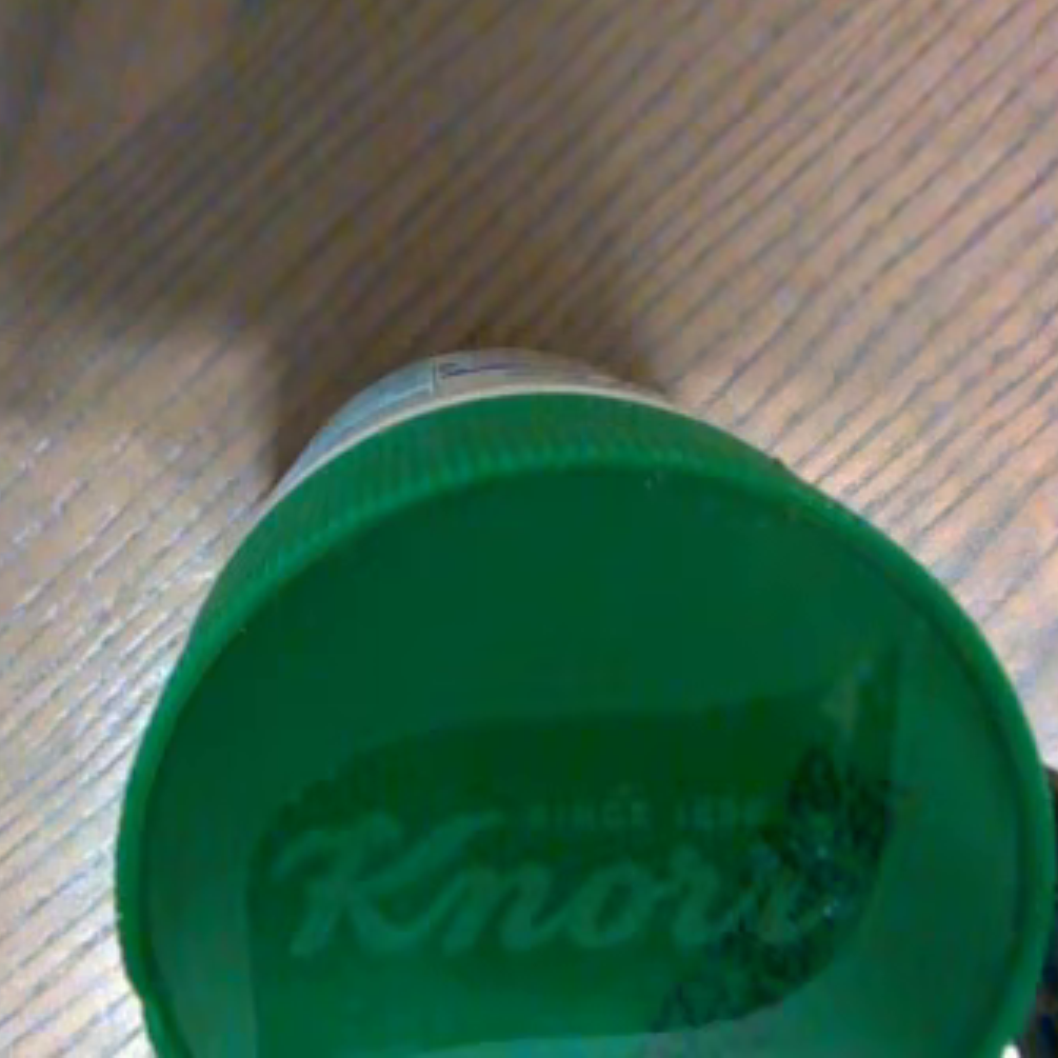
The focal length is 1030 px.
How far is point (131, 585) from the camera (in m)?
0.15
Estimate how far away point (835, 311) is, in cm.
14.8
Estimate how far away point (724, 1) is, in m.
0.14
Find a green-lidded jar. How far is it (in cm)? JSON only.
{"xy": [589, 787], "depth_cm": 7.4}
